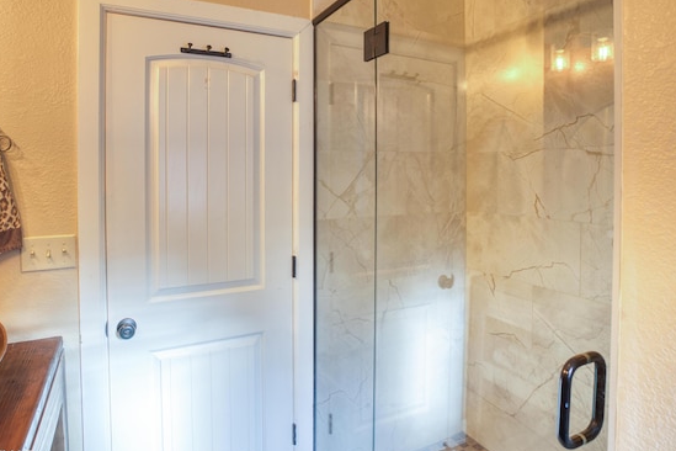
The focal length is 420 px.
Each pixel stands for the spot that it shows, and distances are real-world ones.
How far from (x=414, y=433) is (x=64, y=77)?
2110 mm

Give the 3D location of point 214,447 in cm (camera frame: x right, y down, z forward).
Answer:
(-51, 92, 173)

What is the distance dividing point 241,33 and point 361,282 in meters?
1.17

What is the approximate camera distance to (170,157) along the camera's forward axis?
1561 millimetres

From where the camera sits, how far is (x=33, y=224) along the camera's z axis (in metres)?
1.40

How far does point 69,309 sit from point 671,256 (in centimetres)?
167

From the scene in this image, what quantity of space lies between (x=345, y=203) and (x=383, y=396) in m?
0.92

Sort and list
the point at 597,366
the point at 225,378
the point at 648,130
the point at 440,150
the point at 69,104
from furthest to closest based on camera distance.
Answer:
1. the point at 440,150
2. the point at 225,378
3. the point at 69,104
4. the point at 597,366
5. the point at 648,130

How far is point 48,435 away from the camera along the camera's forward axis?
115 centimetres

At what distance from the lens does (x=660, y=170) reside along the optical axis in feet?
1.97

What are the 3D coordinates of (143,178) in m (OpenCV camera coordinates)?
(-0.72, -0.18, 1.52)

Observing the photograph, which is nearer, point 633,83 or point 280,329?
point 633,83

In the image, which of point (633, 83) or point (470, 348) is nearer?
point (633, 83)

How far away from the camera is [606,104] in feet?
5.09

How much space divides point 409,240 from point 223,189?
0.89m

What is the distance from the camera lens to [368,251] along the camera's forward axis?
6.23ft

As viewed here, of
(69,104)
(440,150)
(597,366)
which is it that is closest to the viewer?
(597,366)

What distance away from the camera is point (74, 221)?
4.73 ft

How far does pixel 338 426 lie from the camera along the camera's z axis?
1.90 meters

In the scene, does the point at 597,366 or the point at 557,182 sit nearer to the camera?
the point at 597,366

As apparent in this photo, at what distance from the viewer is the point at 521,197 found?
1925 millimetres

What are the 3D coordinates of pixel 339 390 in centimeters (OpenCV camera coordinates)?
(0, 74, 189)

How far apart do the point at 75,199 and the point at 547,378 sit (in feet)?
6.62
